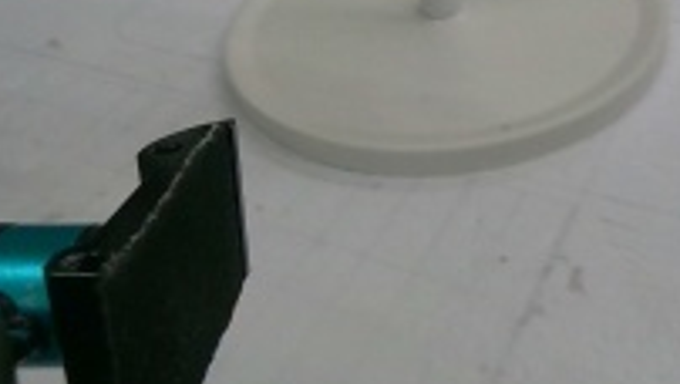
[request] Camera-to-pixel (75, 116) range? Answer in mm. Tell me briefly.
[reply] The camera is 350 millimetres from pixel (75, 116).
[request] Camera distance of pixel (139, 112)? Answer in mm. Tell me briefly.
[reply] About 342 millimetres.
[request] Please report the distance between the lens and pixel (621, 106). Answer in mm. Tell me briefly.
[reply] 279 millimetres, roughly.
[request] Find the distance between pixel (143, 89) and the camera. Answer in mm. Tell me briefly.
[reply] The camera is 356 millimetres from pixel (143, 89).
